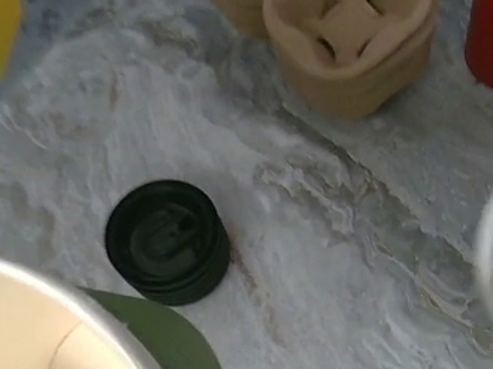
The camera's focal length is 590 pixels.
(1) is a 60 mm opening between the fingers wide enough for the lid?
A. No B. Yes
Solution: A
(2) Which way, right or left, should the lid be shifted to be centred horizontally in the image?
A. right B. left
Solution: A
